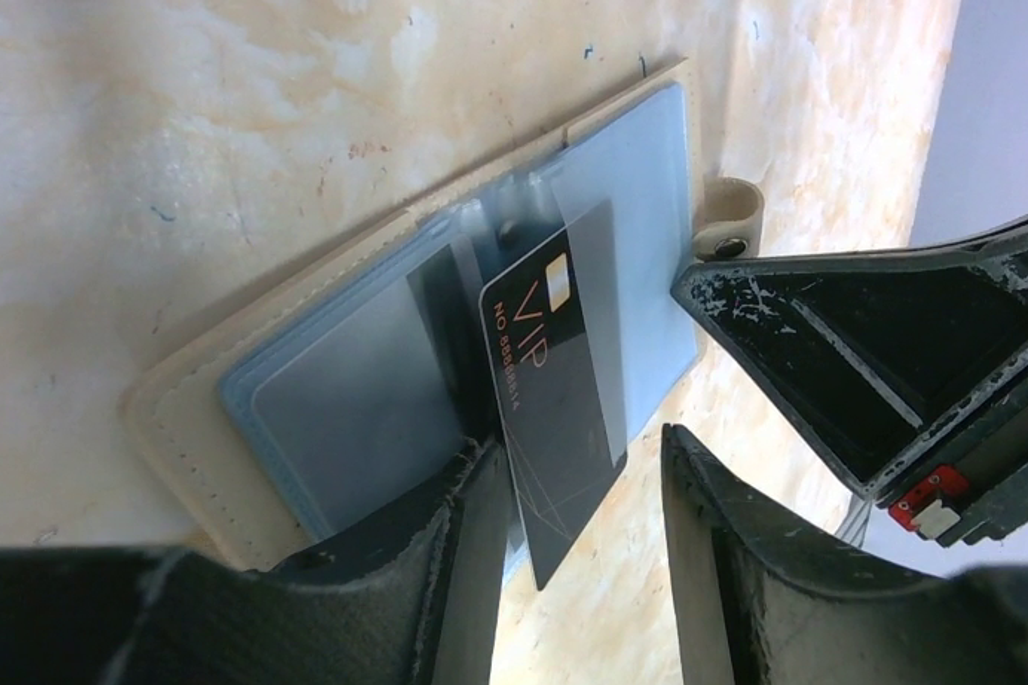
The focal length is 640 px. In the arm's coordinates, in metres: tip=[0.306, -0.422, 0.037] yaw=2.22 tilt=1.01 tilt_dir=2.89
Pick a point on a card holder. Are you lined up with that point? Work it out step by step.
Card holder: at (187, 422)
Going straight down, the gripper lands at: (548, 427)
Gap right in the picture ≈ -0.076 m
Gap up in the picture ≈ 0.026 m
Picture right, in the arm's axes = (cos(yaw), sin(yaw)) = (cos(2.22), sin(2.22)) = (-0.605, 0.797)
Picture up, in the arm's axes = (-sin(yaw), cos(yaw)) = (-0.797, -0.605)
Move = gap right × picture right + gap up × picture up = -0.076 × (-0.605, 0.797) + 0.026 × (-0.797, -0.605) = (0.025, -0.076) m
Target = tip + move = (0.306, -0.422) + (0.025, -0.076) = (0.331, -0.498) m
Distance to move = √(0.025² + (-0.076)²) = 0.080 m
Lined up (within 0.02 m)? 0.080 ≥ 0.02, so no
